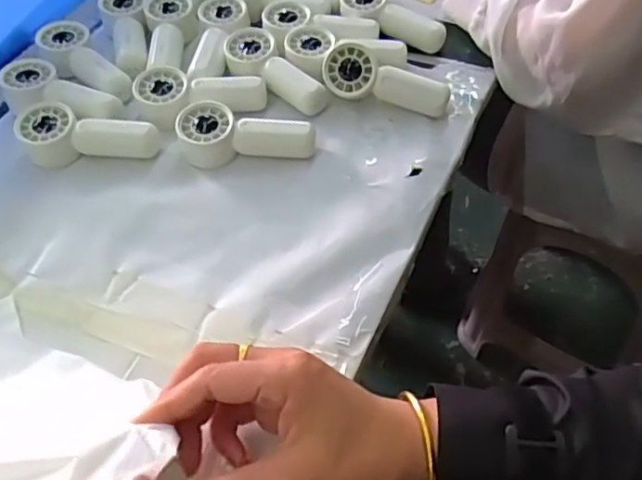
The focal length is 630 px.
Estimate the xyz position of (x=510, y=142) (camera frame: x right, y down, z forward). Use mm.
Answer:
(231, -119, 748)

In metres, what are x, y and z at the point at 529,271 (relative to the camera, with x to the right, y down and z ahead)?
(0.433, 0.064, 1.286)

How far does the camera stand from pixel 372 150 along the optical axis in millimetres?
513

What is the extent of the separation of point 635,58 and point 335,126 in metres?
0.250

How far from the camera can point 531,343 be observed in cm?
104.8

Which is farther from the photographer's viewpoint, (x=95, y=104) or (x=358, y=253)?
(x=95, y=104)

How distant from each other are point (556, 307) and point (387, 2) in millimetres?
835

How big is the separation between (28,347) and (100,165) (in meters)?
0.168

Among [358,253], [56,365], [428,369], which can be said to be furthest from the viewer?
[428,369]

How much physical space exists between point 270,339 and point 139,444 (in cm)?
12.4

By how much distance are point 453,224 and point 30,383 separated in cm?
99.9

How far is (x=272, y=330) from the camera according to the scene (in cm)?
42.8

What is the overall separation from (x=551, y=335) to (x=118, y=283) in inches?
33.05

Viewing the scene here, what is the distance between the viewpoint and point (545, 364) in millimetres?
1074

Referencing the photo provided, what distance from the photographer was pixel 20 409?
1.290 feet

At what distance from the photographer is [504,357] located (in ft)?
3.876

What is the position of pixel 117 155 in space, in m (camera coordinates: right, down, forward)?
(-0.169, -0.071, 0.530)

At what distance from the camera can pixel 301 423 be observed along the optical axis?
324 millimetres

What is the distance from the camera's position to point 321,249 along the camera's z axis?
468 millimetres

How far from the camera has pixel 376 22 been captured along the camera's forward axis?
23.20 inches

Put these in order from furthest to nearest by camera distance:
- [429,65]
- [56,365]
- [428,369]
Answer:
[428,369] > [429,65] > [56,365]

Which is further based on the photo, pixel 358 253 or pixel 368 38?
pixel 368 38

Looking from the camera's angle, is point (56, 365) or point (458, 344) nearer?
point (56, 365)
